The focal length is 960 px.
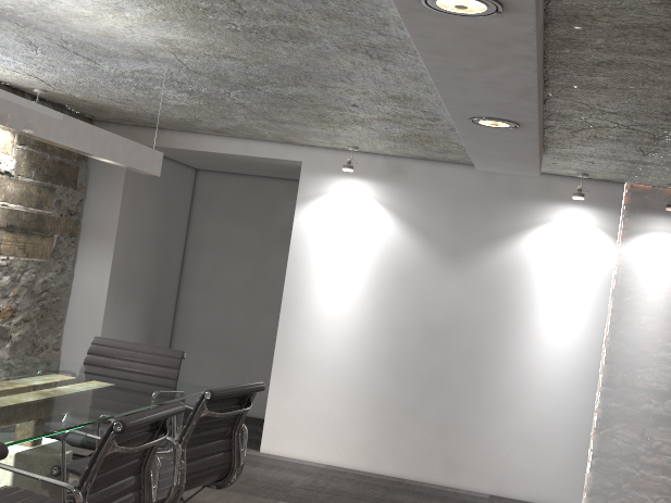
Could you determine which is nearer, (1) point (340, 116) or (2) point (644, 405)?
(2) point (644, 405)

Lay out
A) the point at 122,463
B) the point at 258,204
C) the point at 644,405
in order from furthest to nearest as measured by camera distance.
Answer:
the point at 258,204
the point at 644,405
the point at 122,463

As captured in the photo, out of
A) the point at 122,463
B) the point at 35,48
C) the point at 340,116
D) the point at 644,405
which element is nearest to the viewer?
the point at 122,463

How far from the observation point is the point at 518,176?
6.39 m

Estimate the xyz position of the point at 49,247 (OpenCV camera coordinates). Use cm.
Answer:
(-196, -3, 665)

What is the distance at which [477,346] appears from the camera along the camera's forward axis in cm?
640

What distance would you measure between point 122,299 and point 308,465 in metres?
1.93

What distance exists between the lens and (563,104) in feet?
13.4

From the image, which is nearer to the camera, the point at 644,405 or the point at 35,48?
the point at 644,405

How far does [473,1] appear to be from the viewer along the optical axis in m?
2.42

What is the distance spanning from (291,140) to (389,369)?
1692 mm

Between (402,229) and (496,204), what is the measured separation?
0.65m

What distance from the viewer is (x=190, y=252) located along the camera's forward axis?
830cm

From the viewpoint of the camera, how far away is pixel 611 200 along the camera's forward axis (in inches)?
246

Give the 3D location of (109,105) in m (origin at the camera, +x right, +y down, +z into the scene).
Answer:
(-1.44, -0.93, 6.19)

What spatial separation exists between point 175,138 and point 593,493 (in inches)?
146

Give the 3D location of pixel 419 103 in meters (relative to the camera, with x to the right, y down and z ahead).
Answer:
(0.40, -0.70, 4.55)

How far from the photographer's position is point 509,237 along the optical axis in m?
6.39

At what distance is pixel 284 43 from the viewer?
3721 millimetres

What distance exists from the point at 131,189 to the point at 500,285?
2783 millimetres

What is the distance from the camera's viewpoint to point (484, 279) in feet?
21.0

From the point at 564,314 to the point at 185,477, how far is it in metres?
3.56
